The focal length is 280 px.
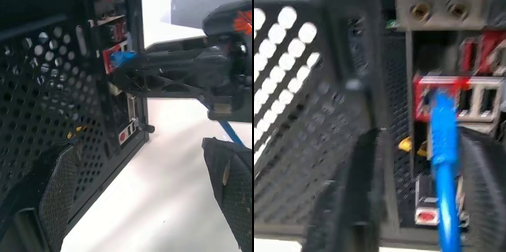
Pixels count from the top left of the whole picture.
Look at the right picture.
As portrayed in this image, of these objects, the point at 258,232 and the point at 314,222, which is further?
the point at 258,232

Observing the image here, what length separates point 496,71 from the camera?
0.335 ft

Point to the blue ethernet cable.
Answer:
[445,176]

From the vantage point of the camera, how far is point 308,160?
0.142 m

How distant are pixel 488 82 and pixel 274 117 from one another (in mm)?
91

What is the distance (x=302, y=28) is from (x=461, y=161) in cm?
6.9

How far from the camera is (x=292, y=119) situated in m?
0.125

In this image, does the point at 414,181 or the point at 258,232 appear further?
the point at 258,232

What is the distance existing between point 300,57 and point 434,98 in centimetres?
5.3

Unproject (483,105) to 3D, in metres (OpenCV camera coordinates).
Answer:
(0.042, -0.008, 0.112)

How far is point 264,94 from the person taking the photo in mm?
119

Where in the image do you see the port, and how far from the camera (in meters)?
(431, 95), 0.111 meters

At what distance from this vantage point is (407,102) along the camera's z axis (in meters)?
0.117

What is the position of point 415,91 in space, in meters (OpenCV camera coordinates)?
(0.014, -0.014, 0.112)

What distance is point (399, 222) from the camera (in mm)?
177

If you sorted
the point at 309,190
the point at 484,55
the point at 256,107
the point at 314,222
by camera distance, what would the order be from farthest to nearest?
the point at 309,190 → the point at 256,107 → the point at 484,55 → the point at 314,222

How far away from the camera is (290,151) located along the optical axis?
0.140 m

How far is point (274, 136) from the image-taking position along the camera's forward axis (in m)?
0.135

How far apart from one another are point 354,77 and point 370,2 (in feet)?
0.097
